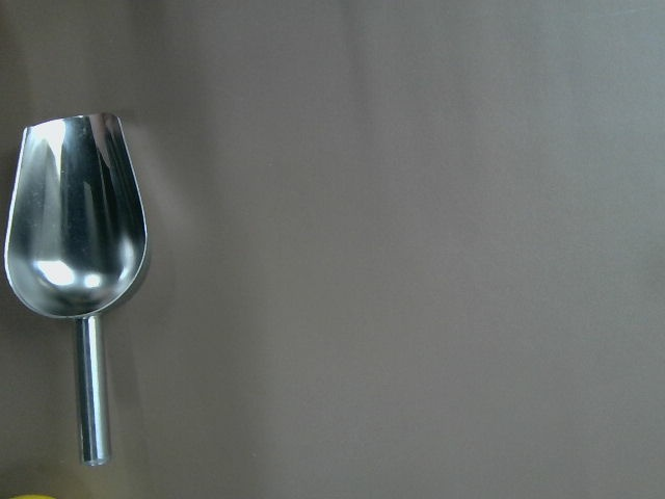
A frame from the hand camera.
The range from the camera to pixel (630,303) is 350 millimeters.
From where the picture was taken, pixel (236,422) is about 360 millimeters away.
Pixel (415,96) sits 349 millimeters from the camera.
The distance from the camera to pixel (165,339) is 360 millimeters.
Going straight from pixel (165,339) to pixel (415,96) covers 257 millimeters.
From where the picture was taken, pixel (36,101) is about 357 millimeters away.
